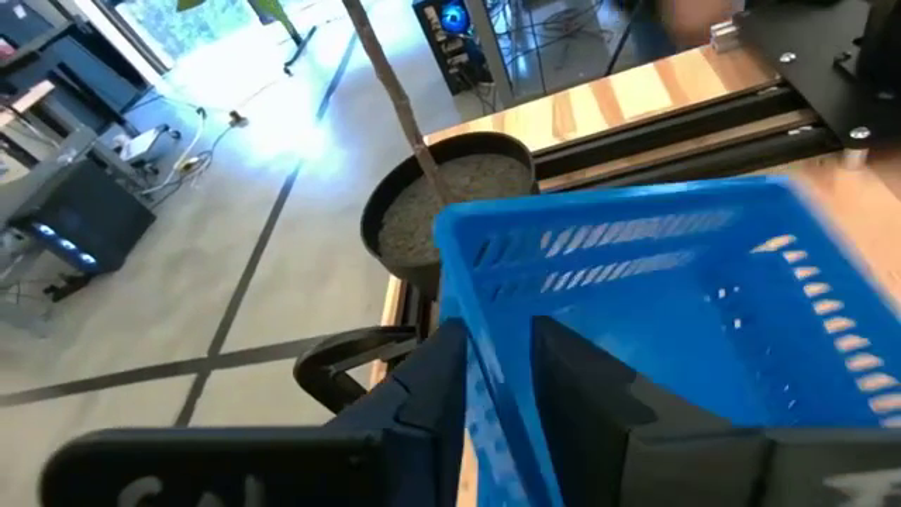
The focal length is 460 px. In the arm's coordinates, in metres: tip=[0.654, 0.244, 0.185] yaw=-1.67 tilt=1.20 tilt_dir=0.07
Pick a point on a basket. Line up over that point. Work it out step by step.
Basket: pixel (696, 273)
Spot straight below the gripper: below the picture
Gap right in the picture ≈ 0.071 m
Gap up in the picture ≈ 0.088 m
Picture right, in the arm's axes = (cos(yaw), sin(yaw)) = (cos(-1.67), sin(-1.67)) = (-0.099, -0.995)
Picture up, in the arm's axes = (-sin(yaw), cos(yaw)) = (0.995, -0.099)
Move = gap right · picture right + gap up · picture up = 0.071 · (-0.099, -0.995) + 0.088 · (0.995, -0.099) = (0.081, -0.079) m
Goal = tip + move = (0.654, 0.244) + (0.081, -0.079) = (0.735, 0.165) m
Distance to move = √(0.081² + (-0.079)²) = 0.113 m
Lined up to begin with (within 0.02 m)? 0.113 ≥ 0.02, so no
